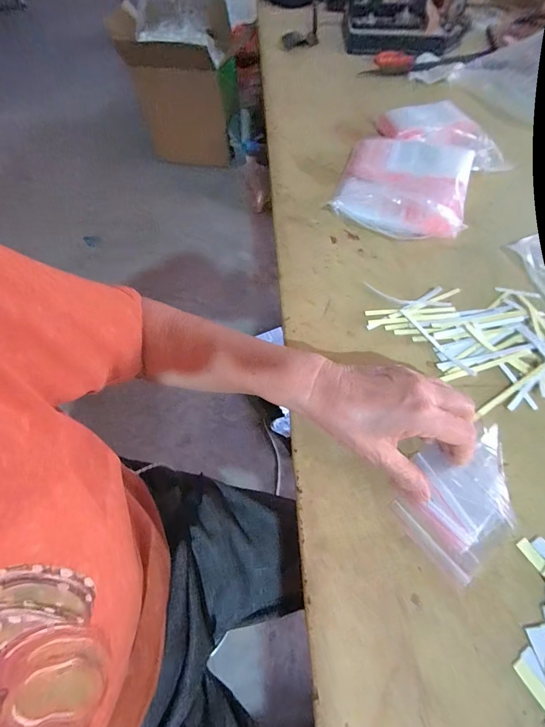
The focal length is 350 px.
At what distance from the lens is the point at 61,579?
0.211 metres

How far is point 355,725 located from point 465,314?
1.173 ft

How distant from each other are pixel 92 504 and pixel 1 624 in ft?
0.232

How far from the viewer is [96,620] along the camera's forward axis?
230 millimetres

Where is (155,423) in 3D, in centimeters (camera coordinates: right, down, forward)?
(-36.5, 18.8, 107.9)

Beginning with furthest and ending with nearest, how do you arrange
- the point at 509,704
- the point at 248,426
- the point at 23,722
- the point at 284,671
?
the point at 248,426 > the point at 284,671 > the point at 509,704 > the point at 23,722

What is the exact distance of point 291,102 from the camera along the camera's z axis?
61.5cm

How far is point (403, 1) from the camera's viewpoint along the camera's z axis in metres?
0.690

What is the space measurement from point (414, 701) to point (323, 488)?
14.1 centimetres

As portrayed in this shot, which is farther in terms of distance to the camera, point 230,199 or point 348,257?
point 230,199

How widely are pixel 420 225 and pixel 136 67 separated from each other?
1.679 metres

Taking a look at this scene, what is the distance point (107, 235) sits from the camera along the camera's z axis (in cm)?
162.3

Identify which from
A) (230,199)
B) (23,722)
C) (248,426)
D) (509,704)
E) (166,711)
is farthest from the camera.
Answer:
(230,199)

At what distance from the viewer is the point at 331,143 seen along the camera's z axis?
0.553m

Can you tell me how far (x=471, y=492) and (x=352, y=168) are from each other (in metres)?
0.440

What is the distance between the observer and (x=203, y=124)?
5.497 feet

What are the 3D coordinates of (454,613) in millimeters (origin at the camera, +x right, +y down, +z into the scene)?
(129, 176, 244)

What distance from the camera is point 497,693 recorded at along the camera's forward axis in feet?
0.741

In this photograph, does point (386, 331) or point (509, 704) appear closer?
point (509, 704)

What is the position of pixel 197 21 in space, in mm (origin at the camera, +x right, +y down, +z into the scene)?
(-312, -1421, 1438)

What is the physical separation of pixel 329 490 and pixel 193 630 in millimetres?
234

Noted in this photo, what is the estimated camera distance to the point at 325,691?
227 mm

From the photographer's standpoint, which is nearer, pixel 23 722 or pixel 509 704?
pixel 23 722
